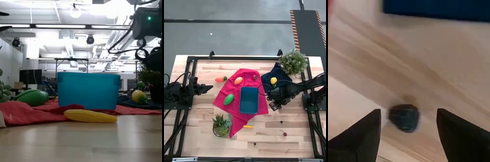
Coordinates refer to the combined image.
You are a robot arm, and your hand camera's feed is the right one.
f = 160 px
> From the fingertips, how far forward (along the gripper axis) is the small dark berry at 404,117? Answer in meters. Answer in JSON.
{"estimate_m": 0.017}
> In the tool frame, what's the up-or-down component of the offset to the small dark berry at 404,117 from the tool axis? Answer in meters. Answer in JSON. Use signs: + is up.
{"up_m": -0.012}
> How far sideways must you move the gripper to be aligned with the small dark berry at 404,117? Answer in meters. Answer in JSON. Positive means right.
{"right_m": -0.004}
